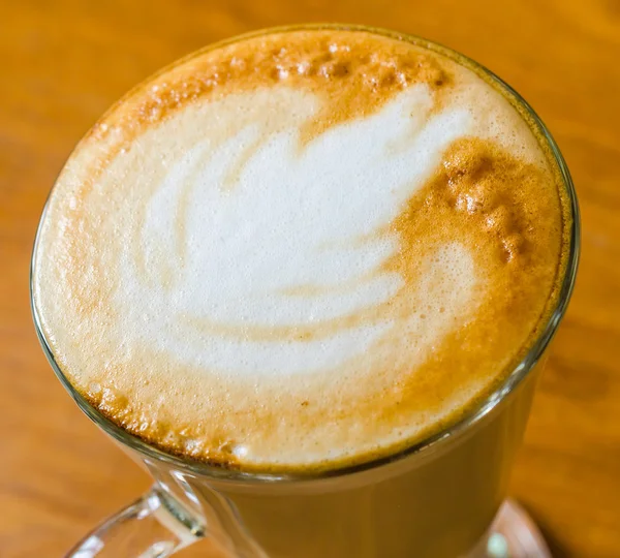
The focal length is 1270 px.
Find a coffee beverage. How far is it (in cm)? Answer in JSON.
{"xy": [302, 251], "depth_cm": 18.5}
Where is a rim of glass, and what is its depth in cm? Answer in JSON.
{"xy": [435, 437], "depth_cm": 16.9}
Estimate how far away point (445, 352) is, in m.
0.174
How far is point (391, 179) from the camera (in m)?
0.191
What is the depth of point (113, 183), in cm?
19.9
